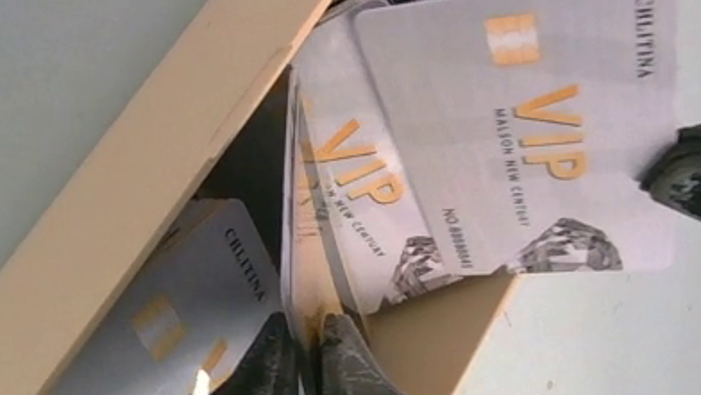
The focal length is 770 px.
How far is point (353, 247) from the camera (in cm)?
17.6
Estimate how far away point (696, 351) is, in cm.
44.4
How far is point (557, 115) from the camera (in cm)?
14.7
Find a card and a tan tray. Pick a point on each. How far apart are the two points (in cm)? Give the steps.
Card: at (521, 74), depth: about 14.1 cm
Tan tray: at (47, 299), depth: about 12.8 cm
Offset across the image: about 9.2 cm
Depth offset = 14.1 - 12.8 = 1.3 cm
Straight-line distance = sqrt(offset across the image^2 + depth offset^2) = sqrt(9.2^2 + 1.3^2) = 9.3 cm
